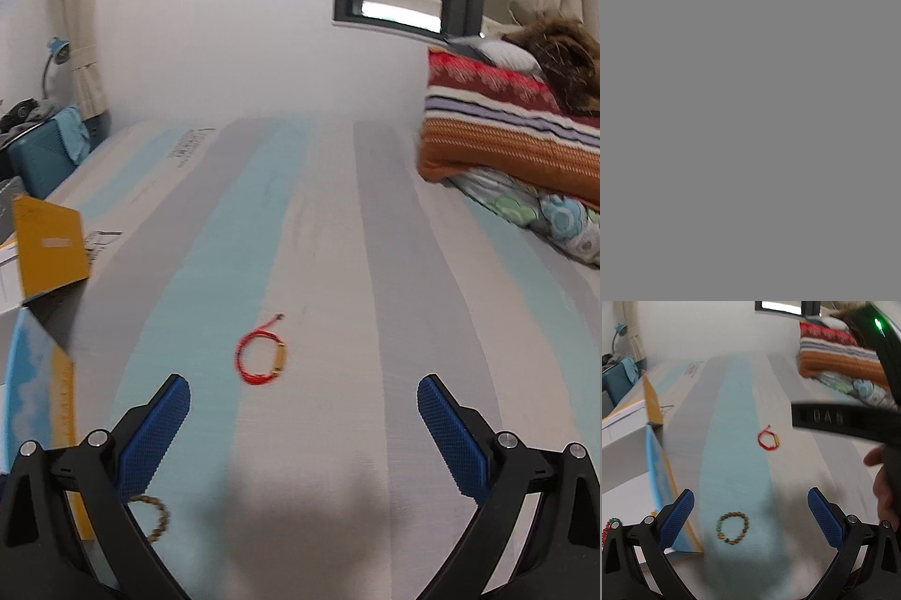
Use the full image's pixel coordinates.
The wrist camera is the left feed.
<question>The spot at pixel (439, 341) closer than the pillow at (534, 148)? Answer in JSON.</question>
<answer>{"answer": true}</answer>
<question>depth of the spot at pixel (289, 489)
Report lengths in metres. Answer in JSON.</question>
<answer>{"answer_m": 0.223}</answer>
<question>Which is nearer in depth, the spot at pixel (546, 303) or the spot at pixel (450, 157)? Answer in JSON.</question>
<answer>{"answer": "spot at pixel (546, 303)"}</answer>
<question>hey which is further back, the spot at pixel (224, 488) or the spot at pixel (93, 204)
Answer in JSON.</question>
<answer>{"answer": "spot at pixel (93, 204)"}</answer>
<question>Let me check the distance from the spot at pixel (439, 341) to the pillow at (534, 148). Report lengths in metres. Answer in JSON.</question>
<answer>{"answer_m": 0.566}</answer>
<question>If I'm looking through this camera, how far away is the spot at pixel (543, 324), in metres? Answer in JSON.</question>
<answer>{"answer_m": 0.357}</answer>
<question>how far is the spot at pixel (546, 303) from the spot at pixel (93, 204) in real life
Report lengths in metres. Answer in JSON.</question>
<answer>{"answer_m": 1.057}</answer>
